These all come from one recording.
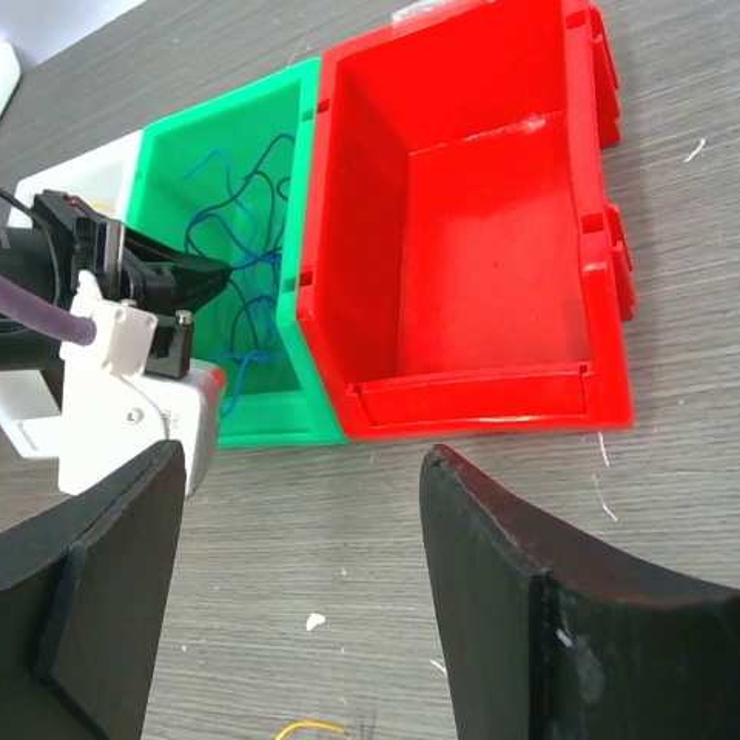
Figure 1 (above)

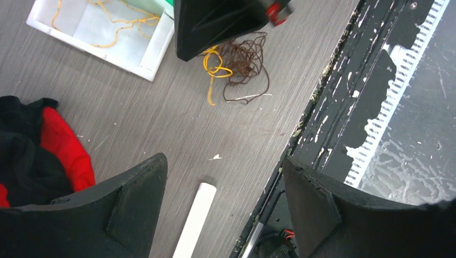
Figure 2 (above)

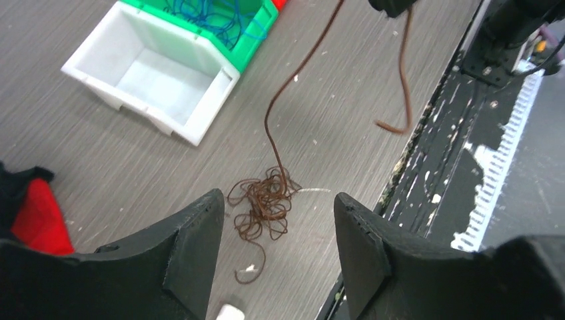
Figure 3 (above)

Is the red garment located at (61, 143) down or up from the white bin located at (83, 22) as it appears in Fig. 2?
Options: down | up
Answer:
down
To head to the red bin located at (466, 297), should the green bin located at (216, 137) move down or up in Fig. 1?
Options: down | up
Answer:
down
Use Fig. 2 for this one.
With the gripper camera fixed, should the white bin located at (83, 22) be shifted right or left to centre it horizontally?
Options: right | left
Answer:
right
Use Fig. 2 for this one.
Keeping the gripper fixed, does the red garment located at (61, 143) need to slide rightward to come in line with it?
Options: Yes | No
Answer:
Yes
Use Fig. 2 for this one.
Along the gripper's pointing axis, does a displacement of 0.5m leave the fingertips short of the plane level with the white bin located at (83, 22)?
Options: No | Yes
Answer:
No
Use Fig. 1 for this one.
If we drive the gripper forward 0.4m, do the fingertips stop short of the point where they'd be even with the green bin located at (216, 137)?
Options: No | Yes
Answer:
No
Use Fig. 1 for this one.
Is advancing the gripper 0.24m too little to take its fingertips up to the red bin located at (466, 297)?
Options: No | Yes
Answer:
No
